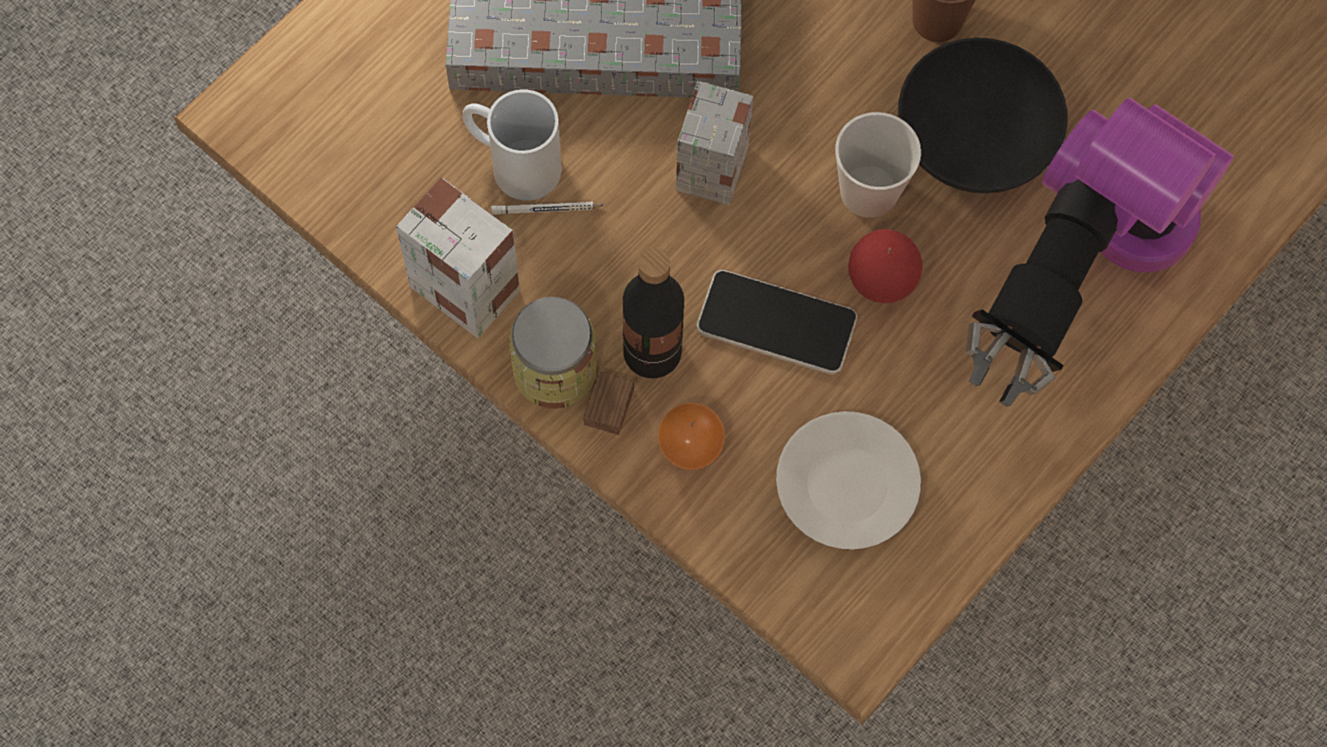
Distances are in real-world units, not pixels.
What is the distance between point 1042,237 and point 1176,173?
192 millimetres

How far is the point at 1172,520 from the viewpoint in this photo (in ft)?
9.915

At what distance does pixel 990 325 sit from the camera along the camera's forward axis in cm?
222.0

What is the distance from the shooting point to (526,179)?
2.434 metres

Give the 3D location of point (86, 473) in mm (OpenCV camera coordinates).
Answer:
(-736, 128, 3027)

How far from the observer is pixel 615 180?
2492mm

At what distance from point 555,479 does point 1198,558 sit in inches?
32.35

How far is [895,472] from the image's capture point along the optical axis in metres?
2.373

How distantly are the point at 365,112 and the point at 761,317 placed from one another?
0.479 metres

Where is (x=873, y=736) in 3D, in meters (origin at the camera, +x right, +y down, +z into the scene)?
(0.259, 0.446, 2.921)

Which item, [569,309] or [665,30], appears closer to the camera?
[569,309]

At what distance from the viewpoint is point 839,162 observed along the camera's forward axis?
2.394m

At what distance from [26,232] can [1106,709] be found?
153.2 centimetres

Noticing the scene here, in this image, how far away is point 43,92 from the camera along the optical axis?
321.6 centimetres

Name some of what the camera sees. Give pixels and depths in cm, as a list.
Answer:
- mug (520, 132): 248.4 cm
- jar (554, 353): 231.0 cm

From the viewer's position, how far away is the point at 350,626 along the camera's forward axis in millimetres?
2962

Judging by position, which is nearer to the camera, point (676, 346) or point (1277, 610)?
point (676, 346)

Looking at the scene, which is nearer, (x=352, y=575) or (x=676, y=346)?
(x=676, y=346)
